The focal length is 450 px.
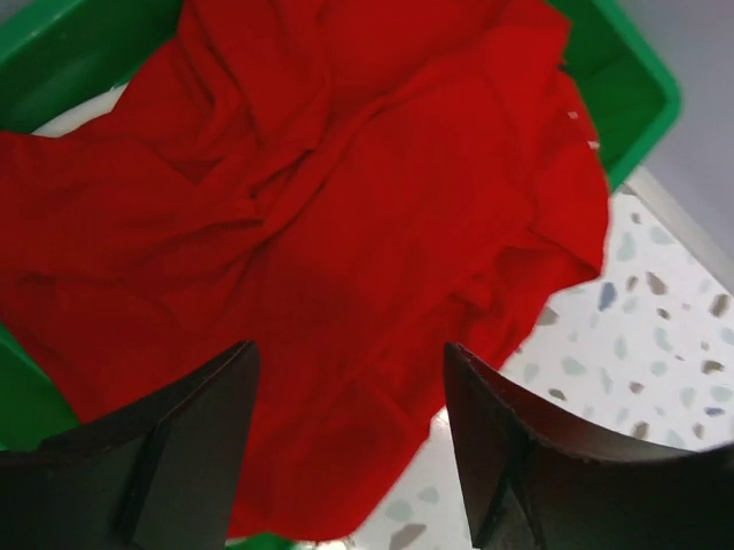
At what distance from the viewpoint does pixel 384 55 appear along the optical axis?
0.222 meters

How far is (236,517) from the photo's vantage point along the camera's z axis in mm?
196

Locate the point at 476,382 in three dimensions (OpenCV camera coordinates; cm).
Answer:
(2.4, 2.5, 10.6)

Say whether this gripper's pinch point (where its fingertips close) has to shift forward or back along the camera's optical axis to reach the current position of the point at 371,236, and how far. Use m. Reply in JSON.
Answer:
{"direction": "forward", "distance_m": 0.051}

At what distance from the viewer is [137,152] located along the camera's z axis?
8.18 inches

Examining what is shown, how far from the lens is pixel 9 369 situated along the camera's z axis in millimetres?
211

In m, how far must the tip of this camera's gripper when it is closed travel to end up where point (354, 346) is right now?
0.052

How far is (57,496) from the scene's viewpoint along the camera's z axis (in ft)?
0.173

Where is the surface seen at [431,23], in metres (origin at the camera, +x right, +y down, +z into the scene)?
(0.030, -0.131, 0.228)

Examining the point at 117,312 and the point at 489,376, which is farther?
the point at 117,312

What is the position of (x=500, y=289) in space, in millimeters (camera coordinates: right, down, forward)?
(61, 5, 214)

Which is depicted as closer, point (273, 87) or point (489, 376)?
point (489, 376)

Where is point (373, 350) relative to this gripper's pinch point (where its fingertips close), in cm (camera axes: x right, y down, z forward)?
(0.8, 0.7, 5.0)

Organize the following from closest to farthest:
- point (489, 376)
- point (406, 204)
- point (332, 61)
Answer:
point (489, 376) → point (406, 204) → point (332, 61)

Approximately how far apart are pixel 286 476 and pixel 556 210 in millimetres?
175

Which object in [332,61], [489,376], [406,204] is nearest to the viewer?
[489,376]

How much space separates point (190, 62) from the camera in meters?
0.216

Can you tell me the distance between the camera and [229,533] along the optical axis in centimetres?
19.7

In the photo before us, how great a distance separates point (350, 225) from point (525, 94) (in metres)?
0.105

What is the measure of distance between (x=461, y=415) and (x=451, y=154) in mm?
121

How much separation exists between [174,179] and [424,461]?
0.216 m

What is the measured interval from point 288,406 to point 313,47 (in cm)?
16.9

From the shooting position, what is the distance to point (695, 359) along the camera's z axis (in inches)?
13.02

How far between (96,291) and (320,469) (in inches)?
5.04

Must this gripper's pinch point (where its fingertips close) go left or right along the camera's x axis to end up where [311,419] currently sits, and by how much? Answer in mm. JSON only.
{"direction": "left", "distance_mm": 20}

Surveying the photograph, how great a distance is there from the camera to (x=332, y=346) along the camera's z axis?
7.92 inches

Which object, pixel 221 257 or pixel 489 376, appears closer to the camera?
pixel 489 376
